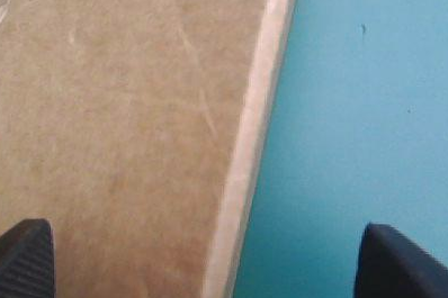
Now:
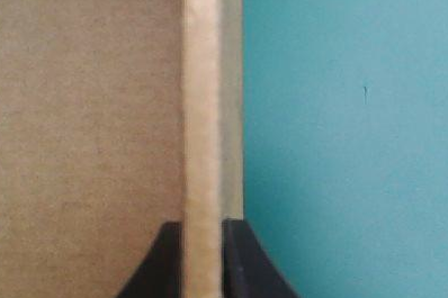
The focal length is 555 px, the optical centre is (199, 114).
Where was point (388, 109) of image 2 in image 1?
[378, 60]
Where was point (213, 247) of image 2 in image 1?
moved
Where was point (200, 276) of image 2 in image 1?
moved
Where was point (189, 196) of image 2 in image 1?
moved
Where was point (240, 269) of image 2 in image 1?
on the gripper
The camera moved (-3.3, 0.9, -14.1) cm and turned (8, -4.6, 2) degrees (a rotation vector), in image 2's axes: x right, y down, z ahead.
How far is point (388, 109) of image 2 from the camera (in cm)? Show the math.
Match in image 1: (378, 60)
Lens distortion: small
Without the rotation = (378, 60) rotated by (-8, 4.6, -2) degrees = (427, 130)
Shift in x = 427 - 388 = 39 px
Pixels from centre = 427 - 199 = 228 px
Depth = (focal length * move right - pixels from centre * move ahead) / shift = (555 * (-3.3) - 228 * (-14.1)) / 39 = (-1831.5 - (-3214.8)) / 39 = 1383.3 / 39 = 35.5 cm
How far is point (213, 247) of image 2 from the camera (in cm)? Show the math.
Match in image 1: it moved, so can't triangulate
Depth by eye: about 8.6 cm
